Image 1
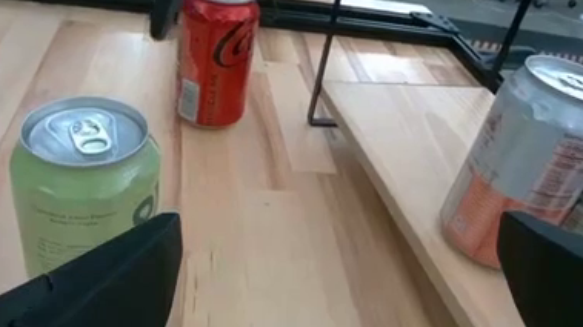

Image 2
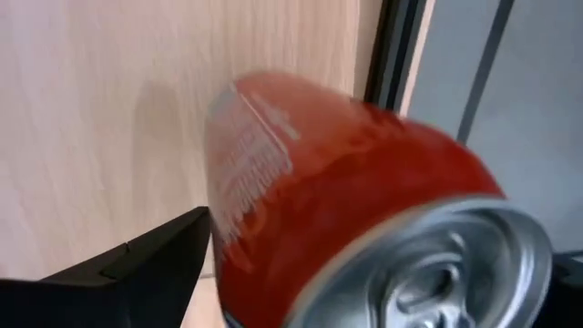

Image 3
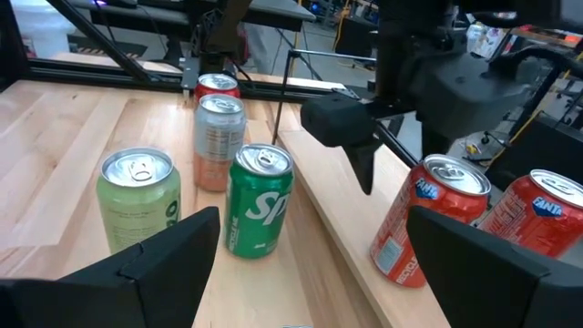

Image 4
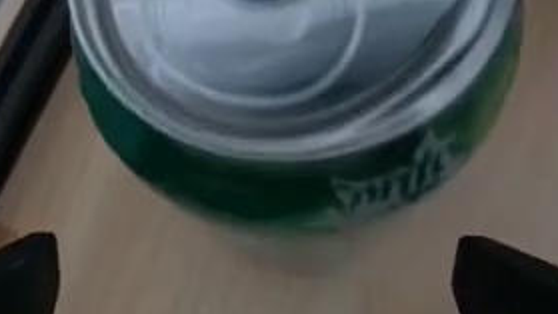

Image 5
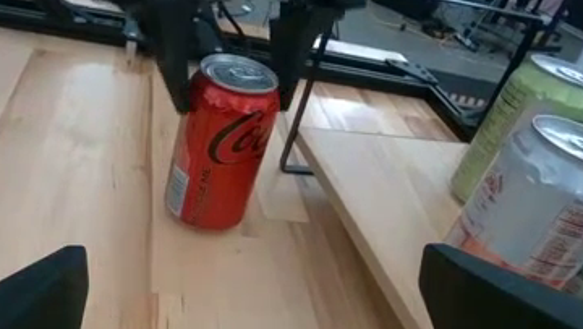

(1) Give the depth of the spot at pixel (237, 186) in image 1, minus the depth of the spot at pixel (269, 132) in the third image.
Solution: -0.182m
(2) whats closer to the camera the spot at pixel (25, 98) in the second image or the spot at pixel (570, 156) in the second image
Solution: The spot at pixel (25, 98) in the second image
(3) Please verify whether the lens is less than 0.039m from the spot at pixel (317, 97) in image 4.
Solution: No
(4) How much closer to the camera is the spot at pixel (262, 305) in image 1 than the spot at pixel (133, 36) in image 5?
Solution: 0.297m
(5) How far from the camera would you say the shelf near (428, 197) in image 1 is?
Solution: 0.361m
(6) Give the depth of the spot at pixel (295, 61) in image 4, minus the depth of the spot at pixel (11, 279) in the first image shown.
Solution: -0.223m
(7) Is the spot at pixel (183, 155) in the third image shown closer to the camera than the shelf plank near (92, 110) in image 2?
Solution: No
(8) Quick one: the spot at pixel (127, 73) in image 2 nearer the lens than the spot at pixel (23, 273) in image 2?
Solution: Yes
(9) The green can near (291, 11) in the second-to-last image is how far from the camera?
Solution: 0.074m
